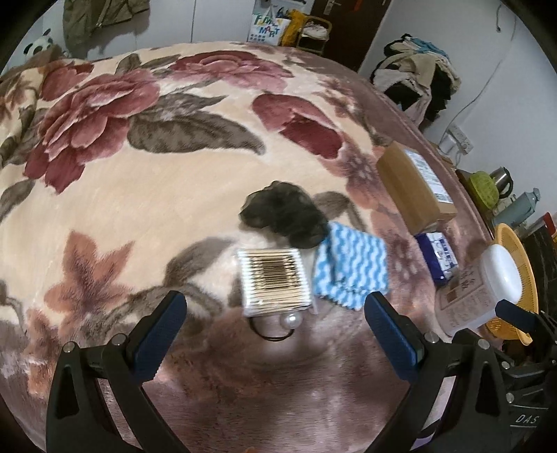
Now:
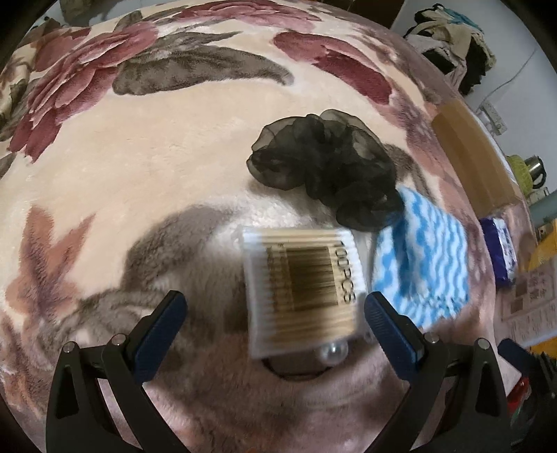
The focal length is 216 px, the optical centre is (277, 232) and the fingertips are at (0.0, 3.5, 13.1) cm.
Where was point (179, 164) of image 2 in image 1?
[193, 212]
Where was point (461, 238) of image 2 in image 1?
[381, 249]
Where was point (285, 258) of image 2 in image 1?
[260, 263]
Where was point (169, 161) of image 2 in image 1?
[185, 209]
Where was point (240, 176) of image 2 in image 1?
[234, 220]
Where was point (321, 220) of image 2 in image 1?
[281, 244]
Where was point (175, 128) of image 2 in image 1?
[186, 185]
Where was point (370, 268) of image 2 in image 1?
[312, 270]
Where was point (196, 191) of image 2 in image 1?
[208, 230]
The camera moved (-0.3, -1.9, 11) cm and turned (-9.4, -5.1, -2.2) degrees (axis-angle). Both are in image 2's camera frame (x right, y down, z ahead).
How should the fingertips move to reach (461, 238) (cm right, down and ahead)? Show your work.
In image 1: (381, 249)
Lens distortion: too large to triangulate
Depth by eye ≈ 13.7 cm
Right of the camera ≈ 16.1 cm
Down from the camera ≈ 0.5 cm
From the fingertips = (right, down, depth) - fingertips = (16.1, 0.5, 13.7) - (0.0, 3.5, 13.1) = (16.1, -3.0, 0.6) cm
Between the fingers? no
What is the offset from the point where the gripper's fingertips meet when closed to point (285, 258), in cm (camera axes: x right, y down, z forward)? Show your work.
In image 1: (260, 263)
Lens distortion: small
Without the rotation = (260, 263) rotated by (9.4, 5.1, 2.2) degrees = (279, 227)
Shift in y = 227 - 258 = -31 px
Pixels from centre = 227 - 232 = -5 px
Depth = (focal length × move down - pixels from centre × move ahead) / shift = (216 × (-1.9) - (-5) × 11) / (-31) = (-410.4 - (-55)) / (-31) = -355.4 / (-31) = 11.5 cm
Right of the camera = (x - centre x) × depth / focal length = (285 - 277) × 11.5 / 216 = 0.4 cm
Down from the camera = (y - centre y) × depth / focal length = (258 - 232) × 11.5 / 216 = 1.4 cm
From the fingertips = (right, down, depth) - fingertips = (0.4, 1.4, 11.5) - (0.0, 3.5, 13.1) = (0.4, -2.1, -1.6) cm
Between the fingers? no
